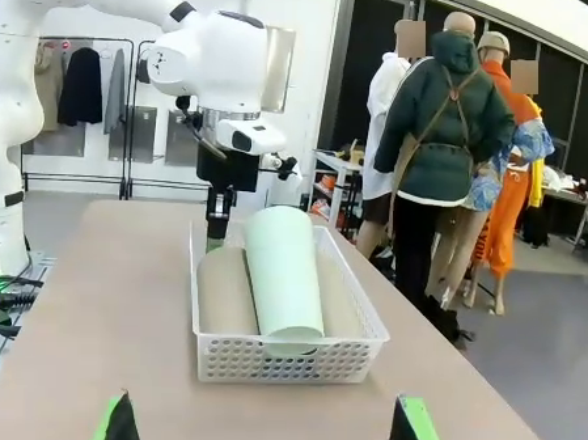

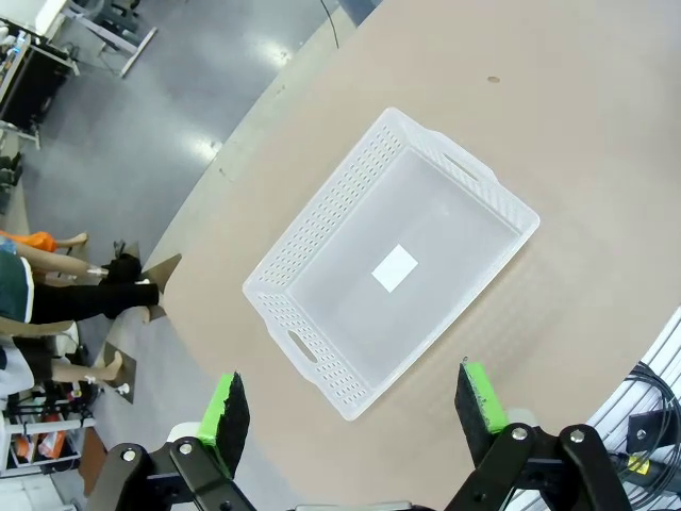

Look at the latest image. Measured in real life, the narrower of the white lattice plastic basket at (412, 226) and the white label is the white label.
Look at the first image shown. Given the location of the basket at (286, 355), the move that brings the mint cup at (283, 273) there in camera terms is 0.2 centimetres to the right, 8.6 centimetres down and 1.5 centimetres back.
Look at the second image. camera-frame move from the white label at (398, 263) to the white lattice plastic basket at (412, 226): 1.7 centimetres to the right, 4.6 centimetres up and 0.2 centimetres back
